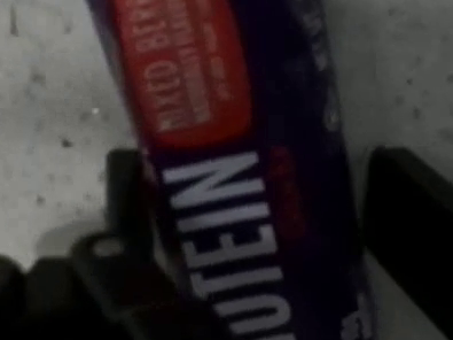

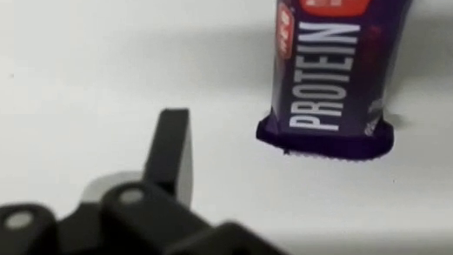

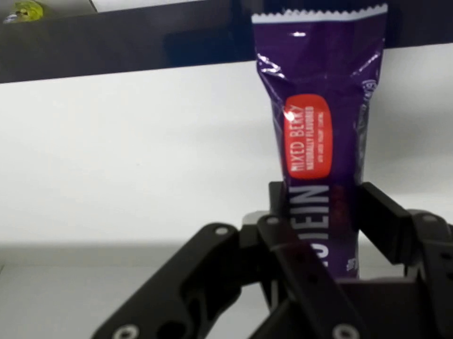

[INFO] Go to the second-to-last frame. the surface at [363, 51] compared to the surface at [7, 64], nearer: The surface at [363, 51]
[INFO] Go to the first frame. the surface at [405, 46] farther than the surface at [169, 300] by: 4 centimetres
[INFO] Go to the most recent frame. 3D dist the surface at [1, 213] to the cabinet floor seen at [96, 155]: 19 centimetres
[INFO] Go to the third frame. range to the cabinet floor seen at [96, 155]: 28 centimetres
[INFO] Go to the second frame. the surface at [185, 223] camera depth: 11 centimetres
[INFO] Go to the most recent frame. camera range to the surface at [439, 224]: 12 centimetres
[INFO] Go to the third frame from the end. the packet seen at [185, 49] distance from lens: 13 centimetres
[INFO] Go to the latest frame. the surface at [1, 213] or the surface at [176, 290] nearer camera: The surface at [176, 290]
